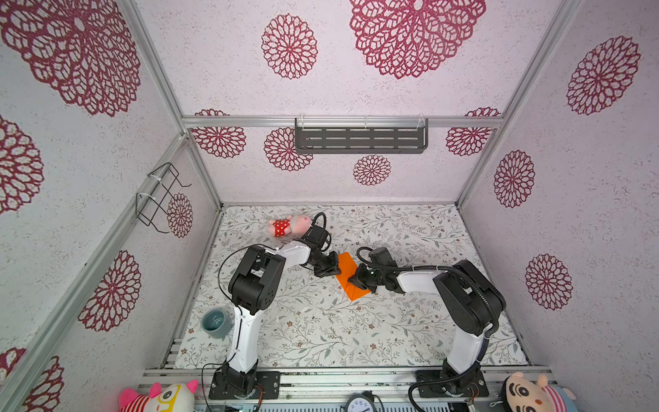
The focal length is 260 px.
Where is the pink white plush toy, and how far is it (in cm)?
(177, 397), 67.2 cm
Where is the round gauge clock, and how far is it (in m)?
(365, 402), 0.703 m
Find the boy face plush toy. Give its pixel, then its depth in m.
(520, 393), 0.668 m
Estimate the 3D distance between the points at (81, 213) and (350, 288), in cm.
78.6
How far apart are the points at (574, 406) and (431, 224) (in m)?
0.714
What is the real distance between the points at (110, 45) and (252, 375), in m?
0.926
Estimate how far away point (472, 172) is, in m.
1.134
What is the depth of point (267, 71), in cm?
83.2
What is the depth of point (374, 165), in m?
1.134
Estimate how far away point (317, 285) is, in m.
0.969
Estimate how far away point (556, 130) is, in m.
0.764
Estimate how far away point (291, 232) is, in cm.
106.7
